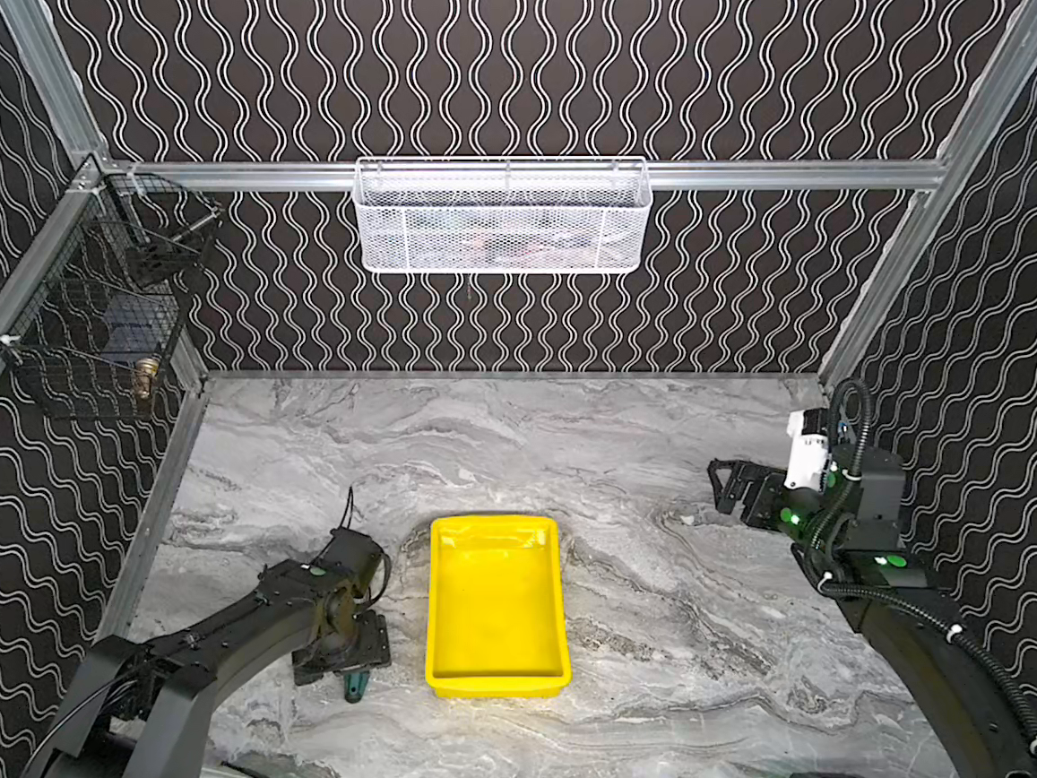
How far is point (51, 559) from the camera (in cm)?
86.2
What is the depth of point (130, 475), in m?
1.059
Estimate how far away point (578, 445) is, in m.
1.135
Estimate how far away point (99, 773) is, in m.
0.437
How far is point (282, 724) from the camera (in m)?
0.850
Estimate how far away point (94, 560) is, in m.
0.960
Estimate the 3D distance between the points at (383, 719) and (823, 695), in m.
0.571
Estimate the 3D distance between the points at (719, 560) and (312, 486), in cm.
64.0
